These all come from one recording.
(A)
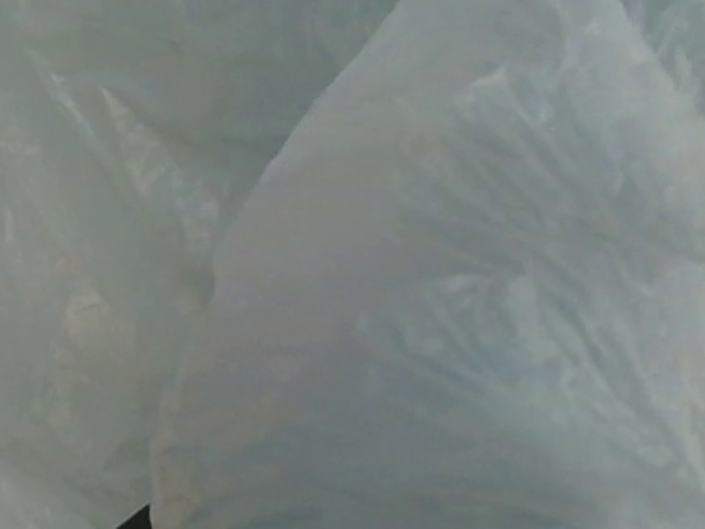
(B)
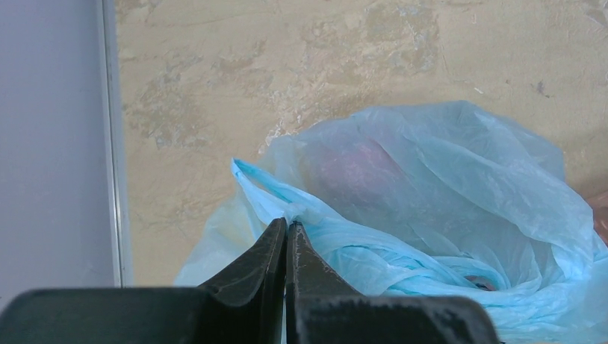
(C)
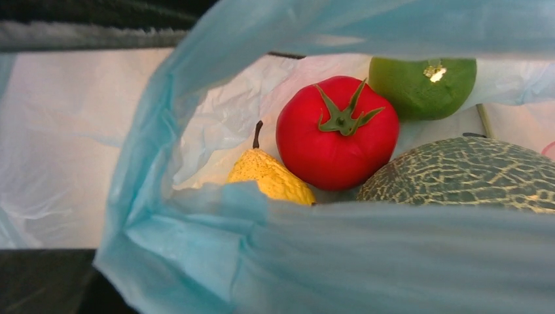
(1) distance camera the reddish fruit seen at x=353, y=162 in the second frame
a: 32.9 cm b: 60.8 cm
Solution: a: 32.9 cm
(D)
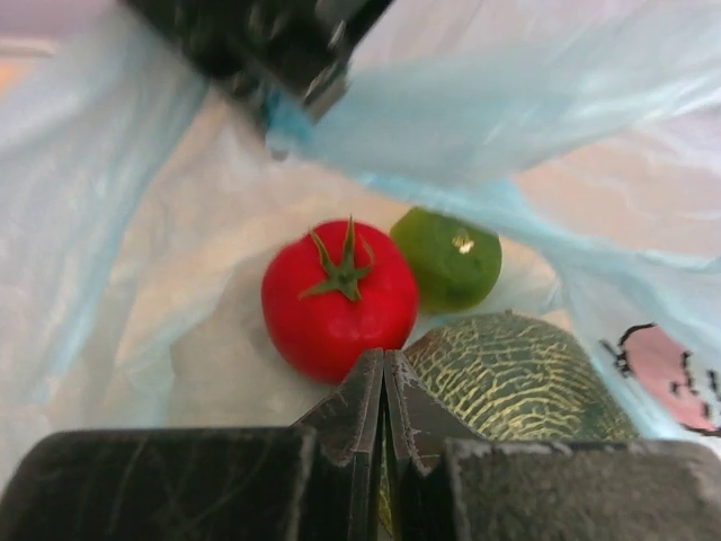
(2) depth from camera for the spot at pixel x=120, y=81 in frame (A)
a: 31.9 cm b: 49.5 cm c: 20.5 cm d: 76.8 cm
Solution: c: 20.5 cm
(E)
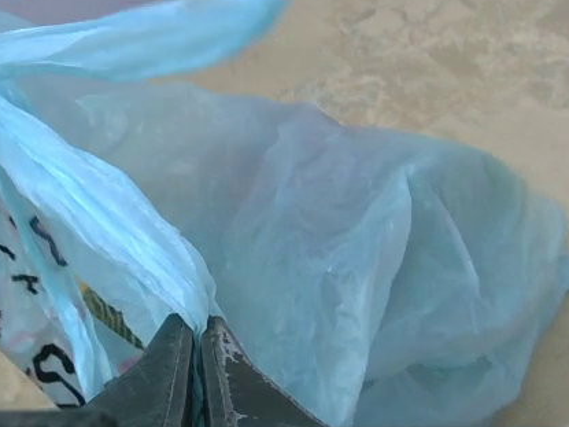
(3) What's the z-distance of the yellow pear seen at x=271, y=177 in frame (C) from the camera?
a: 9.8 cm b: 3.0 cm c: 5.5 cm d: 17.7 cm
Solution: d: 17.7 cm
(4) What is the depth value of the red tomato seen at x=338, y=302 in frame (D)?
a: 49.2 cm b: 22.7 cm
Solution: b: 22.7 cm
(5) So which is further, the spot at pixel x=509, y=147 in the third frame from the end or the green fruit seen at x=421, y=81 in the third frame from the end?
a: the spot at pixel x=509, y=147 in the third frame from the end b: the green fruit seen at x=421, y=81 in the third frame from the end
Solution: b: the green fruit seen at x=421, y=81 in the third frame from the end
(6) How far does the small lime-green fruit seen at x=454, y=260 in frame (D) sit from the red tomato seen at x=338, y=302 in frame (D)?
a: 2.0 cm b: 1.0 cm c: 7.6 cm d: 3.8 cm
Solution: c: 7.6 cm
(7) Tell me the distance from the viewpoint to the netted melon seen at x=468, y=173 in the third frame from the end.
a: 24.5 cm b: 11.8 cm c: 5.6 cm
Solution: b: 11.8 cm
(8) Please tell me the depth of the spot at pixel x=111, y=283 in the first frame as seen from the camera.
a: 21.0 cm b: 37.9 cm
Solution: a: 21.0 cm
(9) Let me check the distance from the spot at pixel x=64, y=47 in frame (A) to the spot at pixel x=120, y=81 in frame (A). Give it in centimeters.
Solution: 1.6 cm.
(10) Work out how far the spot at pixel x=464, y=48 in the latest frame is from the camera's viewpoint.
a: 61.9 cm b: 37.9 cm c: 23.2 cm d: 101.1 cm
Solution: b: 37.9 cm
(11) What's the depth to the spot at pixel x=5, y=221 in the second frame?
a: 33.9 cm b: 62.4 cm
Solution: a: 33.9 cm
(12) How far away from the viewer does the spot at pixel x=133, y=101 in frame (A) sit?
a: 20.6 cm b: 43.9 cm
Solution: a: 20.6 cm
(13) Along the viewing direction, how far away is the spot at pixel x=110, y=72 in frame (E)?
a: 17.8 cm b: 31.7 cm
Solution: a: 17.8 cm
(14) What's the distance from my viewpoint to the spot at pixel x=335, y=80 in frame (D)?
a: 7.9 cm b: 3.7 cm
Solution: a: 7.9 cm
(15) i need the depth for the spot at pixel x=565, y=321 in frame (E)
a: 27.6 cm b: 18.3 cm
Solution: a: 27.6 cm
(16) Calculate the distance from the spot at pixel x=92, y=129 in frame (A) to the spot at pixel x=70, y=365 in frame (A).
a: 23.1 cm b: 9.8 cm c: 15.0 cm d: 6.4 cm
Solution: d: 6.4 cm
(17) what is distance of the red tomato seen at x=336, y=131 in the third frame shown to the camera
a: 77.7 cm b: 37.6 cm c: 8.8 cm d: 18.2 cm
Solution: d: 18.2 cm
